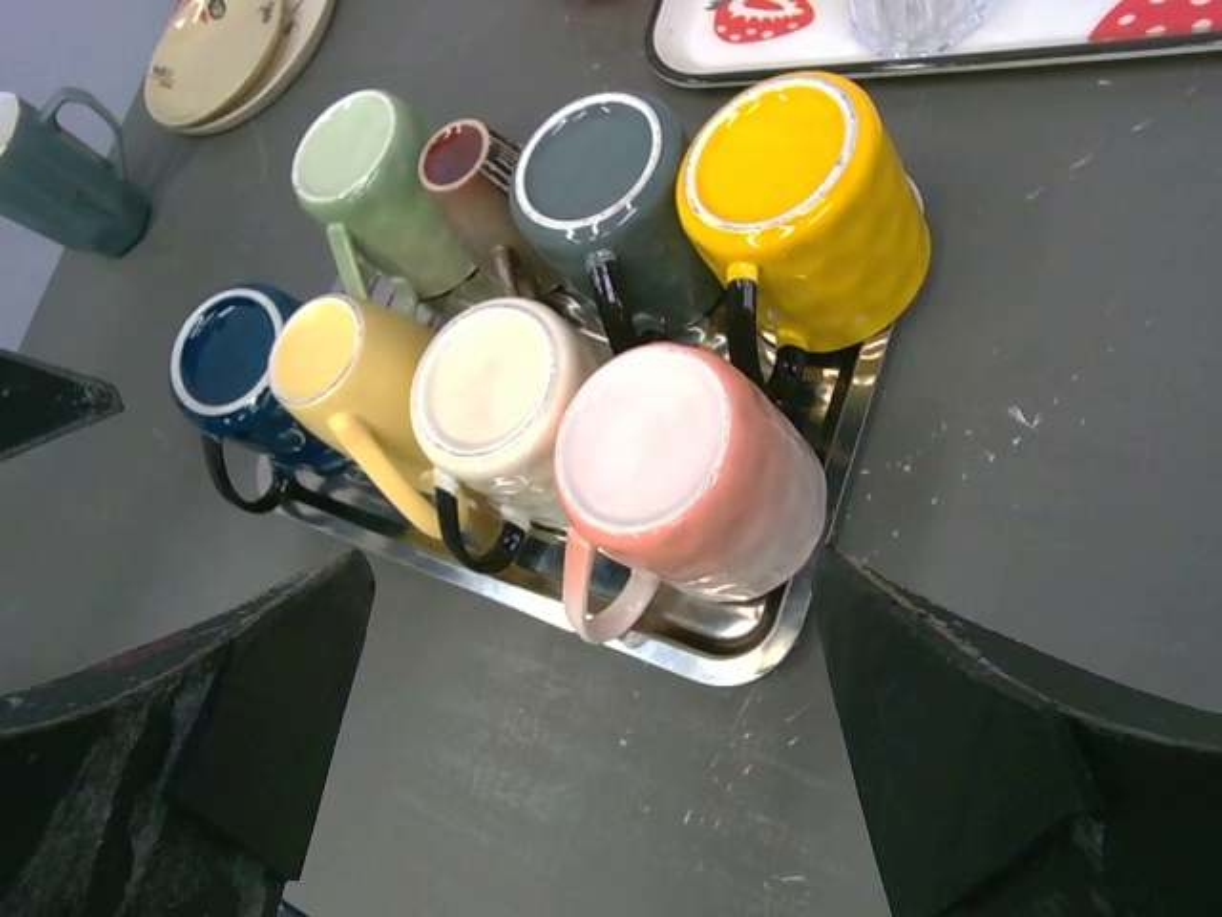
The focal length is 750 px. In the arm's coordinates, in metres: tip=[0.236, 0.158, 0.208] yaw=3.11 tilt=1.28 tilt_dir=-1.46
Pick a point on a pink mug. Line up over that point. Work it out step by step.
Pink mug: at (690, 478)
Spot straight below the gripper: (786, 669)
Error right in the image ≈ -0.009 m
Error up in the image ≈ 0.053 m
Image right, in the arm's axes = (cos(yaw), sin(yaw)) = (cos(3.11), sin(3.11)) = (-1.000, 0.032)
Image up, in the arm's axes = (-sin(yaw), cos(yaw)) = (-0.032, -1.000)
Move = error right × image right + error up × image up = -0.009 × (-1.000, 0.032) + 0.053 × (-0.032, -1.000) = (0.007, -0.053) m
Target = tip + move = (0.236, 0.158) + (0.007, -0.053) = (0.243, 0.105) m
Distance to move = √(0.007² + (-0.053)²) = 0.053 m
Already lined up (within 0.02 m)? 0.053 ≥ 0.02, so no
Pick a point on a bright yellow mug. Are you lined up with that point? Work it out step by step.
Bright yellow mug: at (799, 205)
Spot straight below the gripper: (786, 669)
Error right in the image ≈ 0.036 m
Error up in the image ≈ 0.152 m
Image right, in the arm's axes = (cos(yaw), sin(yaw)) = (cos(3.11), sin(3.11)) = (-1.000, 0.032)
Image up, in the arm's axes = (-sin(yaw), cos(yaw)) = (-0.032, -1.000)
Move = error right × image right + error up × image up = 0.036 × (-1.000, 0.032) + 0.152 × (-0.032, -1.000) = (-0.041, -0.151) m
Target = tip + move = (0.236, 0.158) + (-0.041, -0.151) = (0.195, 0.007) m
Distance to move = √((-0.041)² + (-0.151)²) = 0.156 m
Lined up (within 0.02 m)? 0.156 ≥ 0.02, so no
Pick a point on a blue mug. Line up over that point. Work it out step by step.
Blue mug: at (222, 344)
Spot straight below the gripper: (786, 669)
Error right in the image ≈ -0.262 m
Error up in the image ≈ 0.165 m
Image right, in the arm's axes = (cos(yaw), sin(yaw)) = (cos(3.11), sin(3.11)) = (-1.000, 0.032)
Image up, in the arm's axes = (-sin(yaw), cos(yaw)) = (-0.032, -1.000)
Move = error right × image right + error up × image up = -0.262 × (-1.000, 0.032) + 0.165 × (-0.032, -1.000) = (0.257, -0.173) m
Target = tip + move = (0.236, 0.158) + (0.257, -0.173) = (0.493, -0.015) m
Distance to move = √(0.257² + (-0.173)²) = 0.310 m
Already lined up (within 0.02 m)? 0.310 ≥ 0.02, so no
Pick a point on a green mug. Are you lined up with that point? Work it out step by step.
Green mug: at (358, 186)
Spot straight below the gripper: (786, 669)
Error right in the image ≈ -0.182 m
Error up in the image ≈ 0.238 m
Image right, in the arm's axes = (cos(yaw), sin(yaw)) = (cos(3.11), sin(3.11)) = (-1.000, 0.032)
Image up, in the arm's axes = (-sin(yaw), cos(yaw)) = (-0.032, -1.000)
Move = error right × image right + error up × image up = -0.182 × (-1.000, 0.032) + 0.238 × (-0.032, -1.000) = (0.174, -0.244) m
Target = tip + move = (0.236, 0.158) + (0.174, -0.244) = (0.410, -0.086) m
Distance to move = √(0.174² + (-0.244)²) = 0.300 m
Lined up (within 0.02 m)? 0.300 ≥ 0.02, so no
